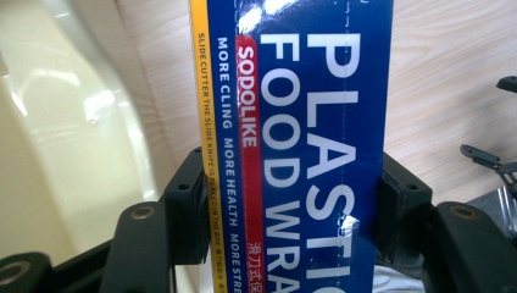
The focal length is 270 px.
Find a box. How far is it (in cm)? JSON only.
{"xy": [292, 55], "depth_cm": 7.1}
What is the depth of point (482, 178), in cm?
40.4
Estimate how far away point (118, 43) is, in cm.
21.7
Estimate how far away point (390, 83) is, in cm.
35.2
